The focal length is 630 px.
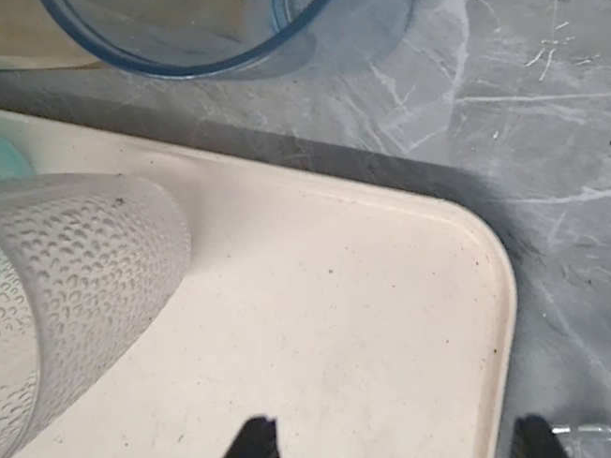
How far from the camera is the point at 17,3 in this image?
0.523 feet

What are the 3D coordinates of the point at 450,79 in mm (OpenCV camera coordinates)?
(60, -58, 250)

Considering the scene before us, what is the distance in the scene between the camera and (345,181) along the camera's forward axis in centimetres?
25.6

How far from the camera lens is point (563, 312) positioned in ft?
0.81

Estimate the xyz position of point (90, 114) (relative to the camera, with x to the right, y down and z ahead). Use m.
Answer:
(-0.098, -0.053, 0.310)

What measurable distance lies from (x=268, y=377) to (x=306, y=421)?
2.3 centimetres

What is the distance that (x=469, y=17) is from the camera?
0.799ft

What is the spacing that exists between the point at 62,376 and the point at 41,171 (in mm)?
147

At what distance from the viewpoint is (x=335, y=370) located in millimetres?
280

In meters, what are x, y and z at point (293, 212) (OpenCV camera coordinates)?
(-0.003, -0.009, 0.278)

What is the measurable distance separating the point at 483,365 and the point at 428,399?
0.085 ft

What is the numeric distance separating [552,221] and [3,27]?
0.20m

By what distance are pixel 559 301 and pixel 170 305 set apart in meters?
0.17

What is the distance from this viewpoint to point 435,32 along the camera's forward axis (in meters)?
0.25

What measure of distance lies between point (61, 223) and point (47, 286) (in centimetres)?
2.3

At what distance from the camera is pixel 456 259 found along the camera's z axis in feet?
0.84

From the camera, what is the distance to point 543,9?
9.16 inches

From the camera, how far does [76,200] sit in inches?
8.71
